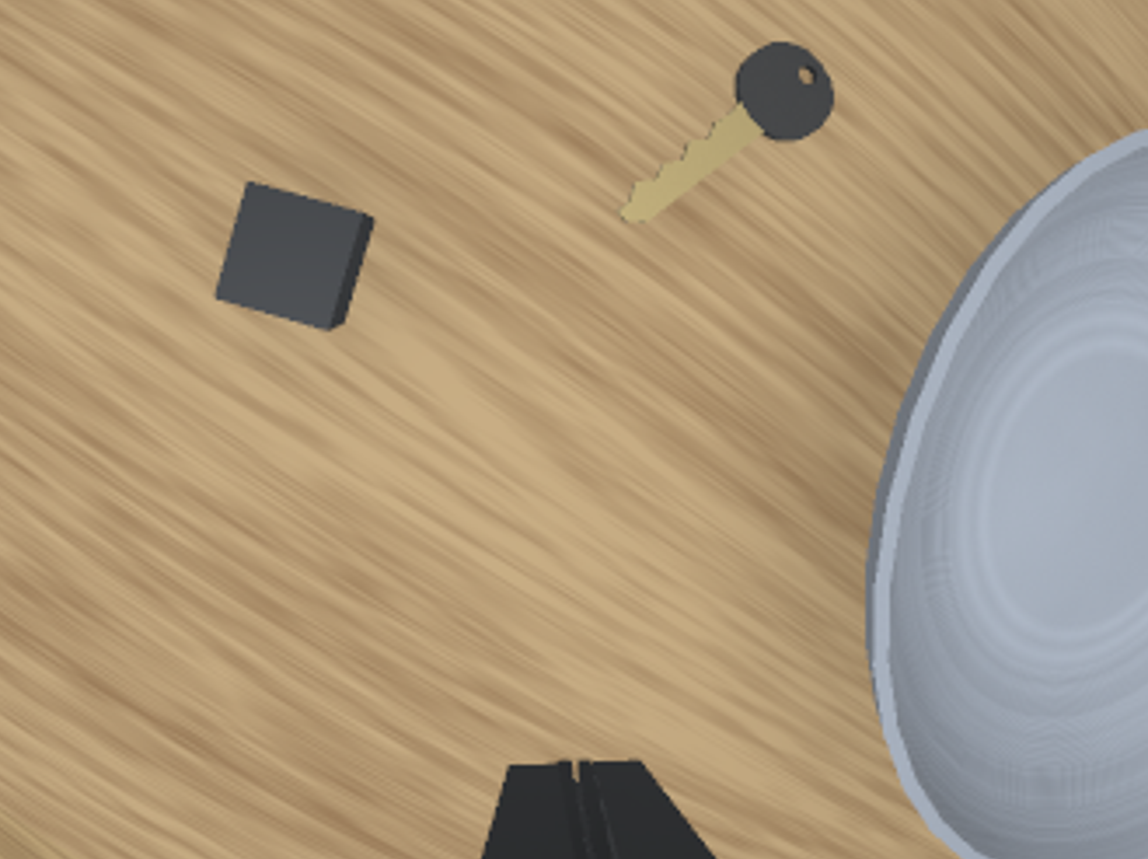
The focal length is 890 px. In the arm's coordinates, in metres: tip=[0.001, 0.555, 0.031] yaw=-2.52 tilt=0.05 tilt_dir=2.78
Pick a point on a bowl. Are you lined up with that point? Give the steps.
Bowl: pixel (1135, 508)
Going straight down, the gripper lands at: (534, 619)
Gap right in the image ≈ 0.149 m
Gap up in the image ≈ 0.019 m
Image right, in the arm's axes = (cos(yaw), sin(yaw)) = (cos(-2.52), sin(-2.52)) = (-0.813, -0.582)
Image up, in the arm's axes = (-sin(yaw), cos(yaw)) = (0.582, -0.813)
Move = gap right · image right + gap up · image up = 0.149 · (-0.813, -0.582) + 0.019 · (0.582, -0.813) = (-0.110, -0.102) m
Goal = tip + move = (0.001, 0.555) + (-0.110, -0.102) = (-0.109, 0.453) m
Distance to move = √((-0.110)² + (-0.102)²) = 0.150 m
Lined up (within 0.02 m)? 0.150 ≥ 0.02, so no
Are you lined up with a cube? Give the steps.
Cube: pixel (294, 256)
Going straight down, the gripper lands at: (534, 619)
Gap right in the image ≈ -0.040 m
Gap up in the image ≈ 0.074 m
Image right, in the arm's axes = (cos(yaw), sin(yaw)) = (cos(-2.52), sin(-2.52)) = (-0.813, -0.582)
Image up, in the arm's axes = (-sin(yaw), cos(yaw)) = (0.582, -0.813)
Move = gap right · image right + gap up · image up = -0.040 · (-0.813, -0.582) + 0.074 · (0.582, -0.813) = (0.076, -0.037) m
Goal = tip + move = (0.001, 0.555) + (0.076, -0.037) = (0.077, 0.518) m
Distance to move = √(0.076² + (-0.037)²) = 0.085 m
Lined up (within 0.02 m)? 0.085 ≥ 0.02, so no
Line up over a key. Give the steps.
Key: pixel (755, 113)
Going straight down, the gripper lands at: (534, 619)
Gap right in the image ≈ 0.044 m
Gap up in the image ≈ 0.101 m
Image right, in the arm's axes = (cos(yaw), sin(yaw)) = (cos(-2.52), sin(-2.52)) = (-0.813, -0.582)
Image up, in the arm's axes = (-sin(yaw), cos(yaw)) = (0.582, -0.813)
Move = gap right · image right + gap up · image up = 0.044 · (-0.813, -0.582) + 0.101 · (0.582, -0.813) = (0.023, -0.108) m
Goal = tip + move = (0.001, 0.555) + (0.023, -0.108) = (0.024, 0.447) m
Distance to move = √(0.023² + (-0.108)²) = 0.110 m
Lined up before moving (within 0.02 m)? 0.110 ≥ 0.02, so no
